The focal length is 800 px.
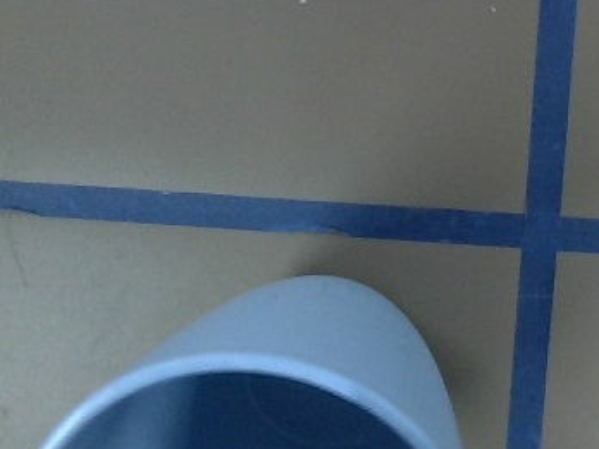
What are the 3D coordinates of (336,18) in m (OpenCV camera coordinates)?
(0.010, -0.056, 0.215)

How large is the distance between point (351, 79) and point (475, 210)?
4.9 centimetres

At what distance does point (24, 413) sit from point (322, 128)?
0.126 metres

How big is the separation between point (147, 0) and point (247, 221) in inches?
2.58

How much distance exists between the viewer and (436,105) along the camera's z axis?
21.4 cm

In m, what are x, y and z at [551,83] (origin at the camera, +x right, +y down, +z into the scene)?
(0.067, -0.038, 0.207)

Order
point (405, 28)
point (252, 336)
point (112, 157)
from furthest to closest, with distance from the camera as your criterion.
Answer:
point (112, 157), point (405, 28), point (252, 336)

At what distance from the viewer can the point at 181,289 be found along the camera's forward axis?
0.779 feet

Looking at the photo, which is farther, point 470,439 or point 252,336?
point 470,439

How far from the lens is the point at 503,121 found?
0.211 m

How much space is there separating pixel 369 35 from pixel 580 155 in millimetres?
66

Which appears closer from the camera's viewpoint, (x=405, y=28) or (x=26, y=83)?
(x=405, y=28)

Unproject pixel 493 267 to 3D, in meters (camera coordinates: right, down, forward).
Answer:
(0.054, 0.012, 0.219)

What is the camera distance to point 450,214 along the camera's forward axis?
0.716 ft

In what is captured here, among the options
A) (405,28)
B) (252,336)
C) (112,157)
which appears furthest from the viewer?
(112,157)

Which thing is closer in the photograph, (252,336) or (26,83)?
(252,336)

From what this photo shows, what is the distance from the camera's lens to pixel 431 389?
6.42 inches

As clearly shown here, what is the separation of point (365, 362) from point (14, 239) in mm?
141

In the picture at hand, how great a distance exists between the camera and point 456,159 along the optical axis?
21.6 centimetres

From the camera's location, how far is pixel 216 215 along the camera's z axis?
231 mm

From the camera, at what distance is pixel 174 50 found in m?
0.226

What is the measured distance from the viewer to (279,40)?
219 mm

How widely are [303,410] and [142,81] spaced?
10.2cm
